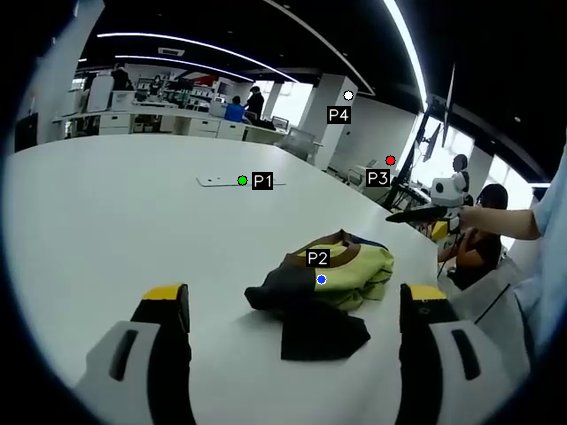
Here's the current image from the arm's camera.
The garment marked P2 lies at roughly 0.206 metres from the camera.
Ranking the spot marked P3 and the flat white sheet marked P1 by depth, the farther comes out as the spot marked P3.
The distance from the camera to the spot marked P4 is 3.813 metres.
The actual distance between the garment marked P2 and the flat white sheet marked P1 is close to 0.407 metres.
